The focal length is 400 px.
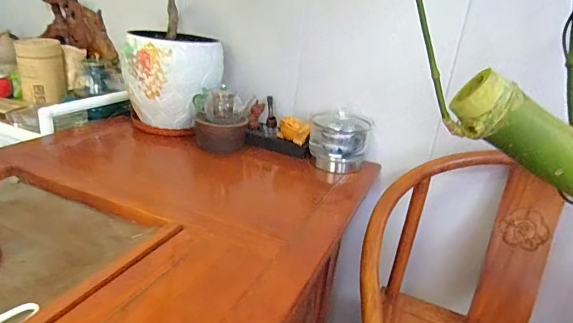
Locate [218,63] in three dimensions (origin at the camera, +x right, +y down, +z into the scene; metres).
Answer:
(-0.190, -0.274, 1.123)

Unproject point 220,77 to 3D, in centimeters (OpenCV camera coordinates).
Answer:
(-18.7, -23.8, 113.9)

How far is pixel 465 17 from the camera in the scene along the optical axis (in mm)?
967

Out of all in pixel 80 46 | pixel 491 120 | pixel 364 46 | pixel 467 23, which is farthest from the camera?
pixel 80 46

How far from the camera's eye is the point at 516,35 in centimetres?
98.1

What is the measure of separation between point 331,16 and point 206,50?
35.1 centimetres

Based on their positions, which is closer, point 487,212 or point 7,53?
point 487,212

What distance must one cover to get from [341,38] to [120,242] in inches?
30.38

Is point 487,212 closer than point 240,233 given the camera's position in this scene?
No

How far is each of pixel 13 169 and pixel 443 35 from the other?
104.4 cm

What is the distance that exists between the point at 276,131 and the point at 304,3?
36.2 cm

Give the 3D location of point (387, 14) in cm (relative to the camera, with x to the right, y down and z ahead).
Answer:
(25.5, -37.3, 102.2)

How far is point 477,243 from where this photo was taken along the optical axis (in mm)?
1141

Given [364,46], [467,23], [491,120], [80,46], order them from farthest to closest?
[80,46], [364,46], [467,23], [491,120]

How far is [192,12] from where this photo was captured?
123.1cm

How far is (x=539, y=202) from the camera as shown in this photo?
0.960 metres

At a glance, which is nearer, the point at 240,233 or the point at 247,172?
the point at 240,233

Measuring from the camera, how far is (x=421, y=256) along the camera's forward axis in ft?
3.968

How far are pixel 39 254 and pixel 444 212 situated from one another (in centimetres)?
100.5

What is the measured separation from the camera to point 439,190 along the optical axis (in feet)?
3.832

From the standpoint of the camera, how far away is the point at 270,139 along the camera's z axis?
3.804ft

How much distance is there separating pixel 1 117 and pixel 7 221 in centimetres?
62.5

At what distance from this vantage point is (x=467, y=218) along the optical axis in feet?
3.748
